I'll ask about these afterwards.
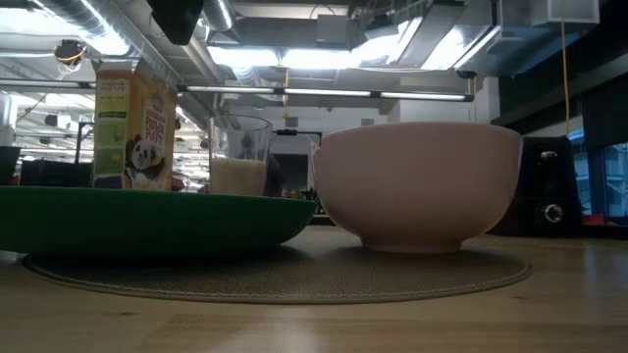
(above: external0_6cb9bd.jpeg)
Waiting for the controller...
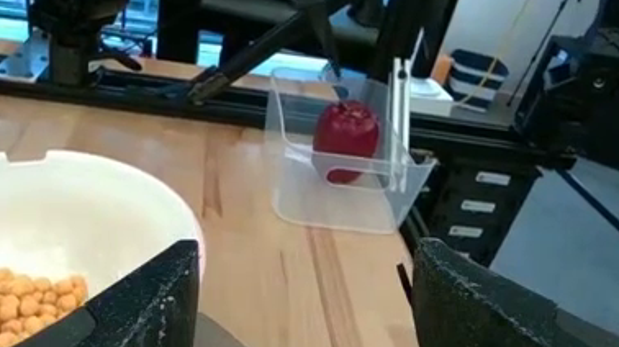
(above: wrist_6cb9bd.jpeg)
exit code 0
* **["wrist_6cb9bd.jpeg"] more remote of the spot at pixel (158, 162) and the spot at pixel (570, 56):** The spot at pixel (570, 56)
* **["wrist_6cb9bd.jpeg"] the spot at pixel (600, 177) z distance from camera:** 294 centimetres
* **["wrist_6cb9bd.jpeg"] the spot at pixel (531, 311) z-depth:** 8 centimetres
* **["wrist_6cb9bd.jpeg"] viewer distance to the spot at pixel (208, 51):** 93 centimetres
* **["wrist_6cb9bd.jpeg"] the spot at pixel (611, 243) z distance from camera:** 237 centimetres
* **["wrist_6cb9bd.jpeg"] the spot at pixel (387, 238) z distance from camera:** 50 centimetres
